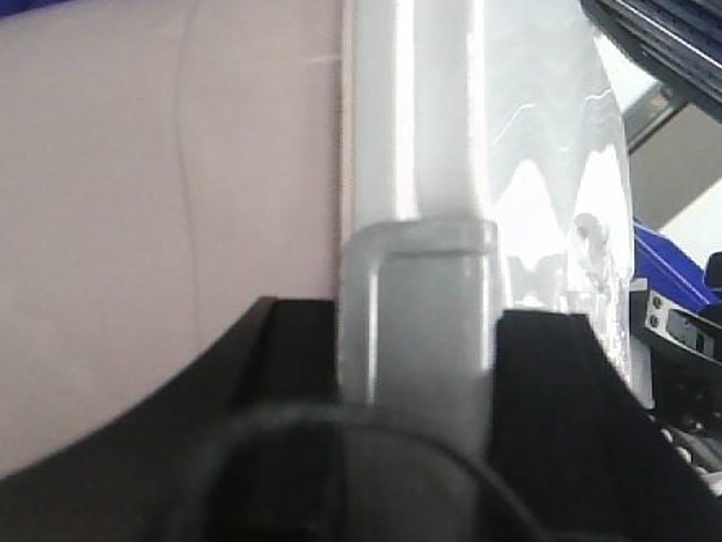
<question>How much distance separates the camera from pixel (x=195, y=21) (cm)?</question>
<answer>approx. 15.0 cm</answer>
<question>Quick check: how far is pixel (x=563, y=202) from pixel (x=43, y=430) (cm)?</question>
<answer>approx. 11.6 cm</answer>
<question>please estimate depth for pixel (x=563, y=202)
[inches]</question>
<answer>approx. 7.0 in</answer>
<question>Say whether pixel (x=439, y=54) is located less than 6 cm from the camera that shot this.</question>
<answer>no</answer>
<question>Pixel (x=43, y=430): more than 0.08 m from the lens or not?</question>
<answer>yes</answer>
